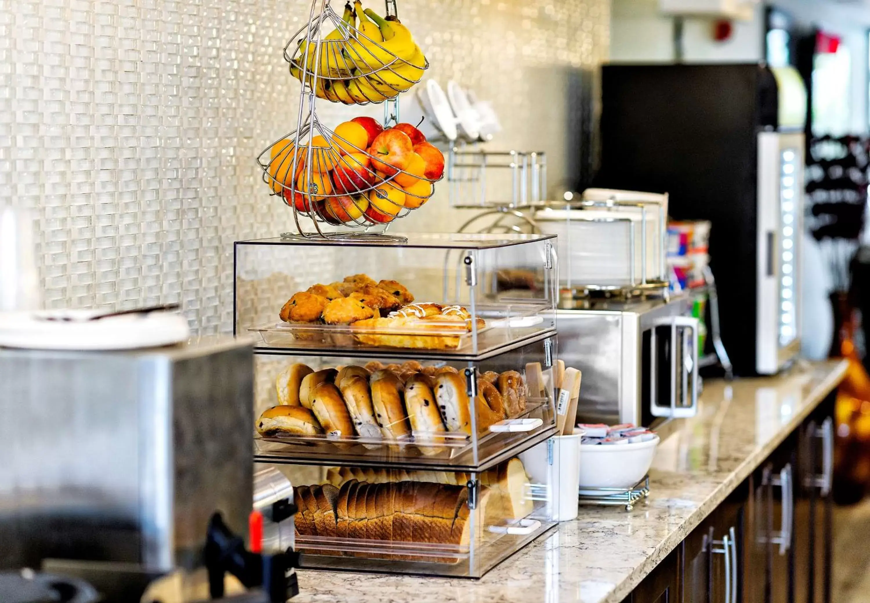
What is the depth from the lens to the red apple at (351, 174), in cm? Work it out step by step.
Edges: (333, 181), (372, 169)
Actual size across the view ≈ 5.9 cm
Size in pixels = sqrt((372 - 333)^2 + (181 - 169)^2) = 41 px
Focal length ≈ 1980 px
Distance = focal length * actual size / size in pixels = 1980 * 5.9 / 41 = 284.9 cm
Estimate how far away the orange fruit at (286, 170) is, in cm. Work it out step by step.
Edges: (287, 138), (279, 193)
Actual size across the view ≈ 8.1 cm
Size in pixels = sqrt((287 - 279)^2 + (193 - 138)^2) = 56 px
Distance = focal length * actual size / size in pixels = 1980 * 8.1 / 56 = 286.4 cm
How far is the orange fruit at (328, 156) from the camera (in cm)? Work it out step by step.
Edges: (321, 135), (321, 172)
Actual size across the view ≈ 5.4 cm
Size in pixels = 172 - 135 = 37 px
Distance = focal length * actual size / size in pixels = 1980 * 5.4 / 37 = 289.0 cm
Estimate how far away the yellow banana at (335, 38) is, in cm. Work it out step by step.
Edges: (348, 4), (348, 77)
Actual size across the view ≈ 10.8 cm
Size in pixels = 77 - 4 = 73 px
Distance = focal length * actual size / size in pixels = 1980 * 10.8 / 73 = 292.9 cm
